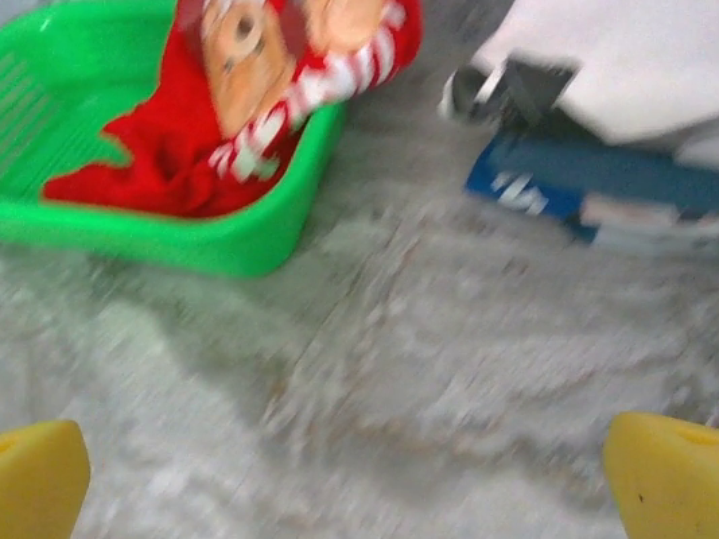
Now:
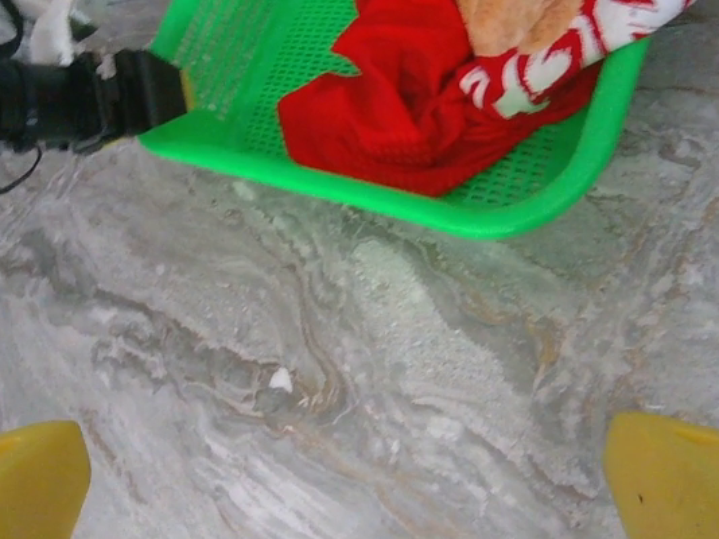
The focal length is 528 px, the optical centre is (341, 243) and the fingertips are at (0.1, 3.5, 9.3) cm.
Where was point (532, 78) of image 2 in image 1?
[256, 138]
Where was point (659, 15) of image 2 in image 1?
[338, 83]
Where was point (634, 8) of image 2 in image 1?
[321, 79]
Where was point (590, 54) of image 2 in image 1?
[295, 115]
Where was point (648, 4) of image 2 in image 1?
[329, 75]
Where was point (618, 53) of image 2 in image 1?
[315, 114]
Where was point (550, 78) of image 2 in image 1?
[269, 135]
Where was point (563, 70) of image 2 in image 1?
[278, 128]
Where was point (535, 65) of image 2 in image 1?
[259, 127]
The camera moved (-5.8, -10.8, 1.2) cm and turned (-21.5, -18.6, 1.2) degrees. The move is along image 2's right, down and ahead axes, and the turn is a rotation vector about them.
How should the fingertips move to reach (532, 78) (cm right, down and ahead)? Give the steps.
Same point in image 1: (256, 138)
Lens distortion: small
Corrected for the turn = (256, 138) rotated by (21.5, 18.6, -1.2) degrees = (426, -98)
Shift in y = -98 - 78 = -176 px
Pixels from centre = -98 - 243 = -341 px
Depth = (focal length * move down - pixels from centre * move ahead) / shift = (528 * (-10.8) - (-341) * 1.2) / (-176) = (-5702.4 - (-409.2)) / (-176) = -5293.2 / (-176) = 30.1 cm
Right of the camera = (x - centre x) * depth / focal length = (532 - 341) * 30.1 / 528 = 10.9 cm
Down from the camera = (y - centre y) * depth / focal length = (78 - 243) * 30.1 / 528 = -9.4 cm
Offset = (right, down, depth) - fingertips = (10.9, -9.4, 30.1) - (0.1, 3.5, 9.3) = (10.8, -12.9, 20.8) cm
Is that point where the fingertips would close? no
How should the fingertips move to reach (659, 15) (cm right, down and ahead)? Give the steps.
Same point in image 1: (338, 83)
Lens distortion: small
Corrected for the turn = (338, 83) rotated by (21.5, 18.6, -1.2) degrees = (531, -198)
Shift in y = -198 - 15 = -213 px
Pixels from centre = -198 - 243 = -441 px
Depth = (focal length * move down - pixels from centre * move ahead) / shift = (528 * (-10.8) - (-441) * 1.2) / (-213) = (-5702.4 - (-529.2)) / (-213) = -5173.2 / (-213) = 24.3 cm
Right of the camera ~ 14.8 cm
Down from the camera ~ -10.6 cm
Offset = (right, down, depth) - fingertips = (14.8, -10.6, 24.3) - (0.1, 3.5, 9.3) = (14.7, -14.1, 15.0) cm
Is that point where the fingertips would close? no
